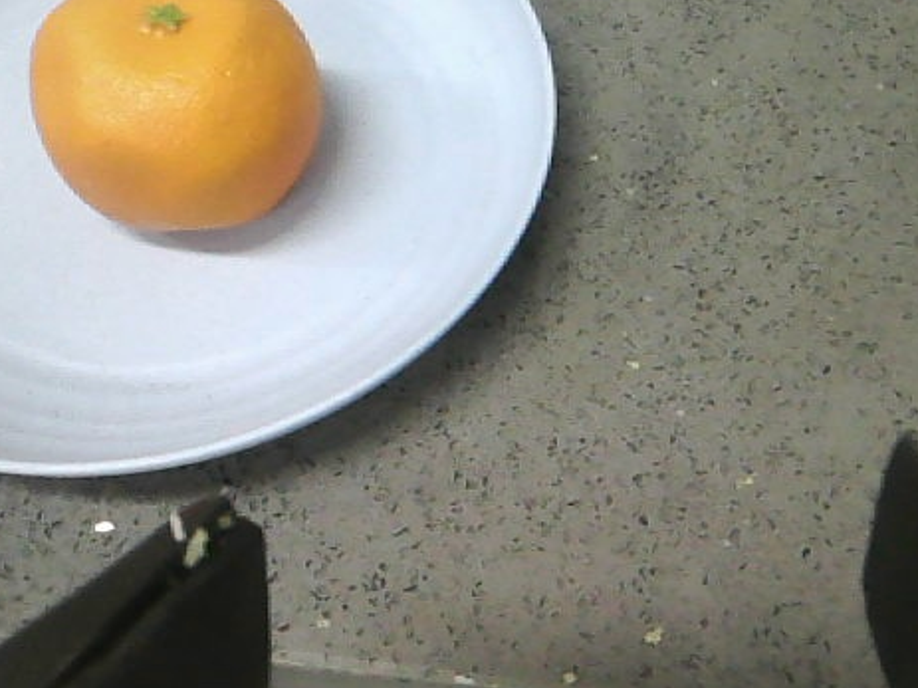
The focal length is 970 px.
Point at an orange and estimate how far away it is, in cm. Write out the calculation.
Position in the image: (175, 76)
Edge pixels: (43, 135), (316, 66)
Size in pixels = √((316 − 43)² + (135 − 66)²) = 282 px
Physical size ≈ 6.9 cm
Depth = focal length × physical size ÷ size in pixels = 970 × 6.9 ÷ 282 = 23.7 cm
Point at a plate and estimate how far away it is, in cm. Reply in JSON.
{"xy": [86, 345], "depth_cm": 26.3}
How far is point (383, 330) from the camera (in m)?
0.262
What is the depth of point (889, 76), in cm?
33.2
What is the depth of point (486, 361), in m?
0.270
